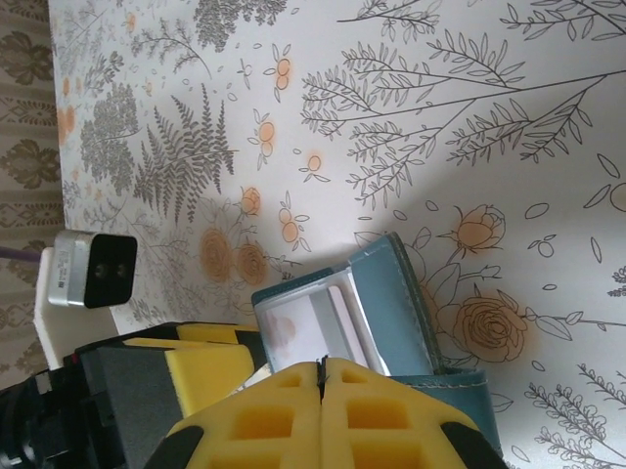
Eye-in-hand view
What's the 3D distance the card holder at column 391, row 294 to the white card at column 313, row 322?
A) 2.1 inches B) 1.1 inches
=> A) 2.1 inches
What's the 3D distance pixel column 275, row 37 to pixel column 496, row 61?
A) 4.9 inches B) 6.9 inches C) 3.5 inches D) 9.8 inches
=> A) 4.9 inches
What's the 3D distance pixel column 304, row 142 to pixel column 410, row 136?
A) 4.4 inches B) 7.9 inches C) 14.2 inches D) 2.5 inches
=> D) 2.5 inches
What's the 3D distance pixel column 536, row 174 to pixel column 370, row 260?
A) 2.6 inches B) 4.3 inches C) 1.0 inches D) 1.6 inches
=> A) 2.6 inches
